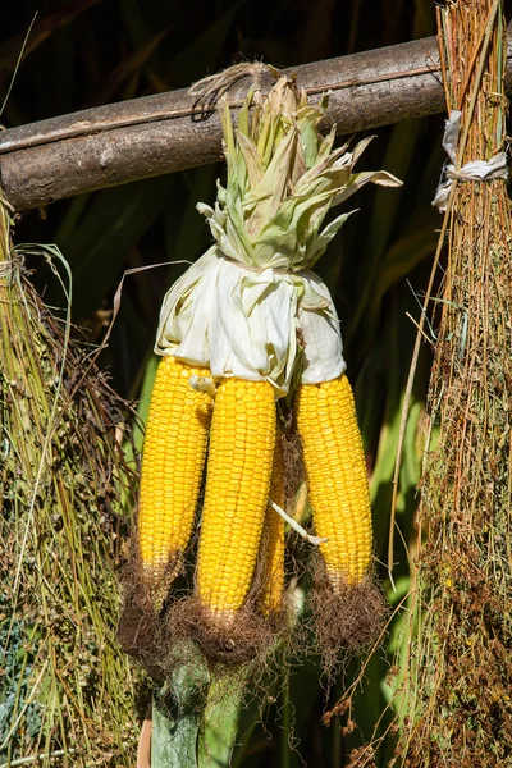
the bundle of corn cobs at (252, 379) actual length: 0.38 meters
